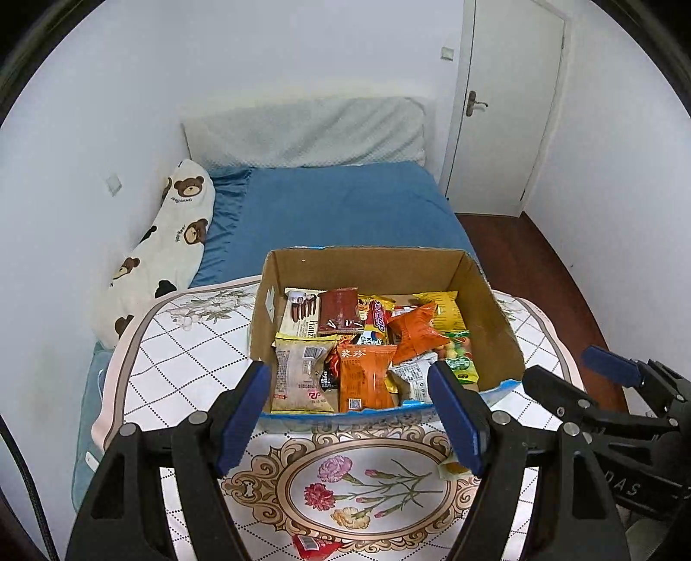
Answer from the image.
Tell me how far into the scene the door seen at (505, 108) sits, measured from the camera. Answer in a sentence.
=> The camera sees the door seen at (505, 108) at a depth of 128.2 centimeters.
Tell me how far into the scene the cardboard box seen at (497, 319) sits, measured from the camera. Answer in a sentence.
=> The camera sees the cardboard box seen at (497, 319) at a depth of 35.5 centimeters.
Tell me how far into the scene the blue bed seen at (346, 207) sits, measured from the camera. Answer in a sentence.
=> The camera sees the blue bed seen at (346, 207) at a depth of 120.8 centimeters.
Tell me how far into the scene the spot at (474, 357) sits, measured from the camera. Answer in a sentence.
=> The camera sees the spot at (474, 357) at a depth of 39.4 centimeters.
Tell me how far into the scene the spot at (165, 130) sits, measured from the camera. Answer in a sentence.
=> The camera sees the spot at (165, 130) at a depth of 102.9 centimeters.
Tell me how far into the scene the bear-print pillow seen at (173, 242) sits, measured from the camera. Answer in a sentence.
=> The camera sees the bear-print pillow seen at (173, 242) at a depth of 97.7 centimeters.
